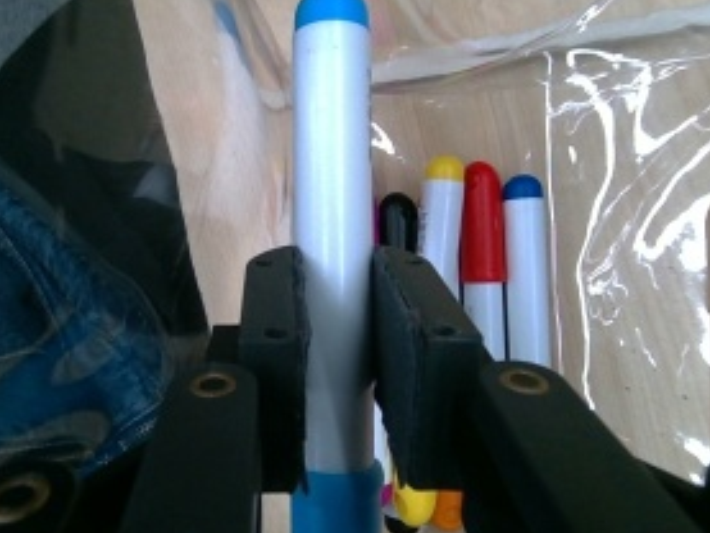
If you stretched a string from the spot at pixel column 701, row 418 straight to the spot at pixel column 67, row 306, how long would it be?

0.291 m or so.

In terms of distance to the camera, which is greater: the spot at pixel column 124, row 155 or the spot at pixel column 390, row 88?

The spot at pixel column 124, row 155.

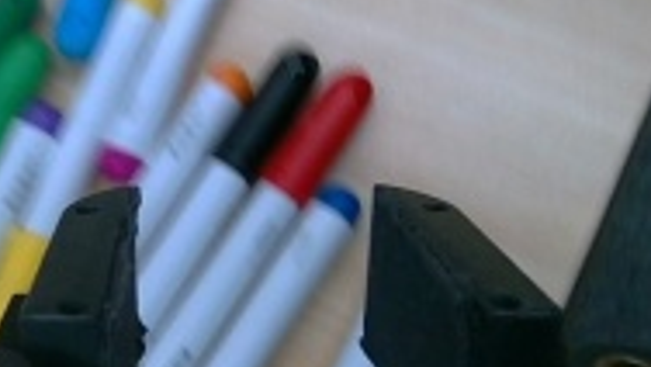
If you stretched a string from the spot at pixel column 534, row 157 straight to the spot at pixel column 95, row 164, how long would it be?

0.139 m or so.

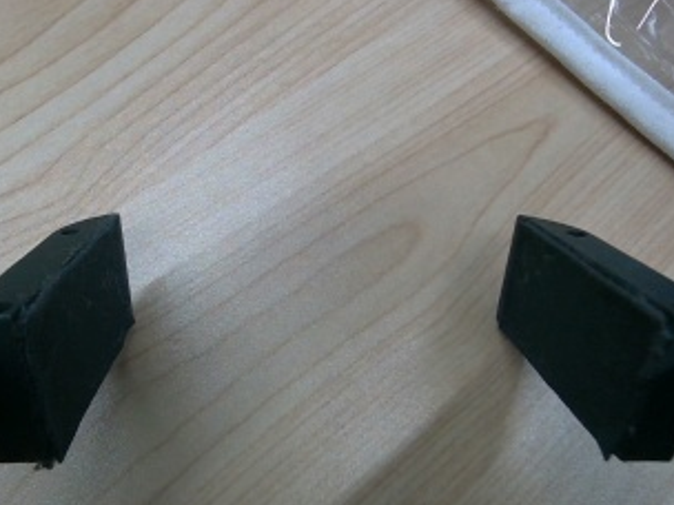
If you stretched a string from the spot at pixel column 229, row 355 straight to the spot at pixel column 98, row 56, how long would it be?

0.090 m or so.

